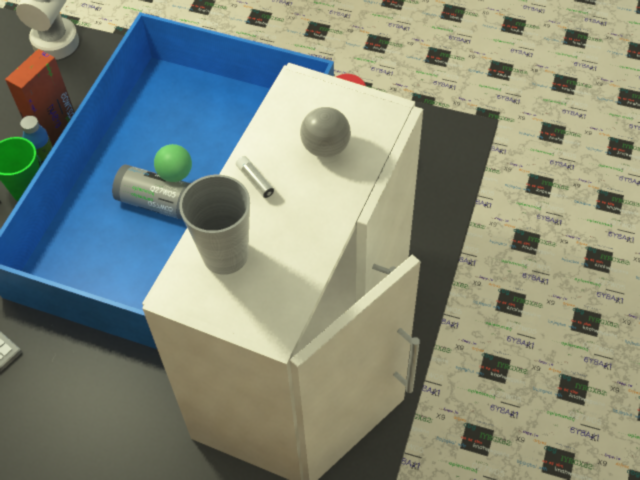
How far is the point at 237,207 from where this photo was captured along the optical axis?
1.17m

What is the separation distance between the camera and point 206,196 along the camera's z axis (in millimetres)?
1161

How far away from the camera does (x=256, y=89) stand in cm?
192.6

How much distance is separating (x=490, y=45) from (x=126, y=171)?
1704mm

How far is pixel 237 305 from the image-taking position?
1.18 metres

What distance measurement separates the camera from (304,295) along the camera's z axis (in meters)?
1.18

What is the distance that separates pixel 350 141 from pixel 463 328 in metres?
1.35

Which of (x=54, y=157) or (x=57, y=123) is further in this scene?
(x=57, y=123)

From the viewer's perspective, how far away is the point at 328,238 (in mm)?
1224

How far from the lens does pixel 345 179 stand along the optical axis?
50.10 inches

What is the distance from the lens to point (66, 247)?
1737 millimetres

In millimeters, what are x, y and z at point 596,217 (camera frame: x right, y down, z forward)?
(780, -63, 2742)

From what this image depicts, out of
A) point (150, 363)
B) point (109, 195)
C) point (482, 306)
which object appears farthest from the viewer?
point (482, 306)

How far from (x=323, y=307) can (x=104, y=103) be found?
2.269 feet

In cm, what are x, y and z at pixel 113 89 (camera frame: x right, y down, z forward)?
(-39.4, -28.7, 185.6)

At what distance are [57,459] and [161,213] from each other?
18.35 inches

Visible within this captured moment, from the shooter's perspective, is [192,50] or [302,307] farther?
[192,50]
